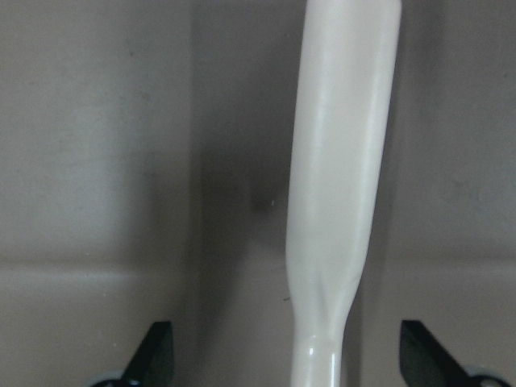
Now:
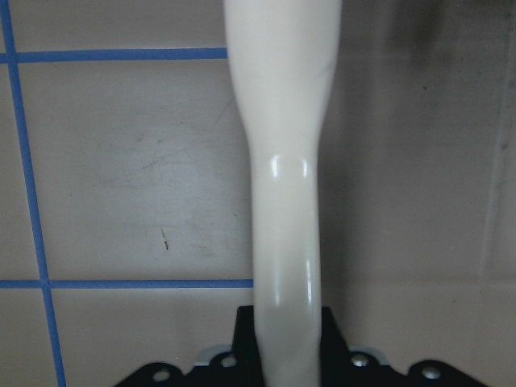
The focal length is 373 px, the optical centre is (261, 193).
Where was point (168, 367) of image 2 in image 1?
on the gripper
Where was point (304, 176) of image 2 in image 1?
moved
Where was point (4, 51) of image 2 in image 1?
out of view
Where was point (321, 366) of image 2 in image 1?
on the gripper
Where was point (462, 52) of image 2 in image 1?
out of view
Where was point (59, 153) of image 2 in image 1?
out of view
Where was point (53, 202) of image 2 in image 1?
out of view
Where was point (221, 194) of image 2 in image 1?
out of view
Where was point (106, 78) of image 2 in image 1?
out of view
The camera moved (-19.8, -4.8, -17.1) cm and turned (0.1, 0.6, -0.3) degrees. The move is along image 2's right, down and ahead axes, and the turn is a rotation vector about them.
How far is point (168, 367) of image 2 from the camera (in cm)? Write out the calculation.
Same point in image 1: it moves with the camera, so can't triangulate
Estimated depth ≈ 10.8 cm
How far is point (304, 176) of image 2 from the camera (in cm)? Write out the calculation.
Same point in image 1: it moved, so can't triangulate
Estimated depth ≈ 13.0 cm
